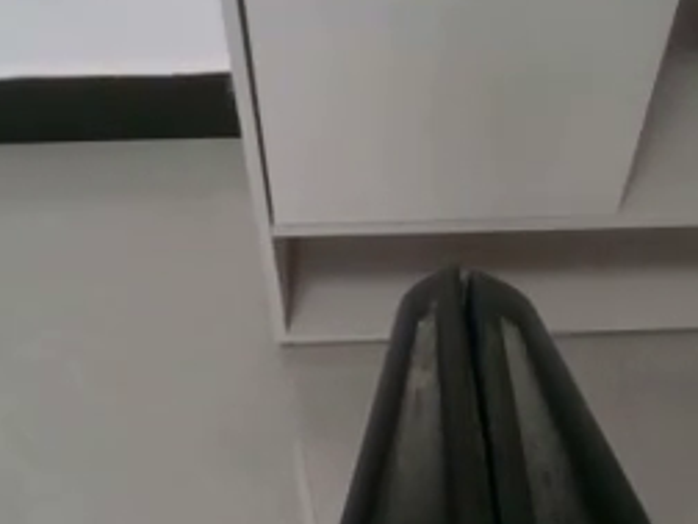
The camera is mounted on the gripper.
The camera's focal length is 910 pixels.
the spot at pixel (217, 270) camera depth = 86.6cm
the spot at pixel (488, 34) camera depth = 57.3cm
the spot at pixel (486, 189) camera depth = 66.9cm
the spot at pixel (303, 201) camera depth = 66.9cm
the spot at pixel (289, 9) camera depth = 55.3cm
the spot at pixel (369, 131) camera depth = 62.4cm
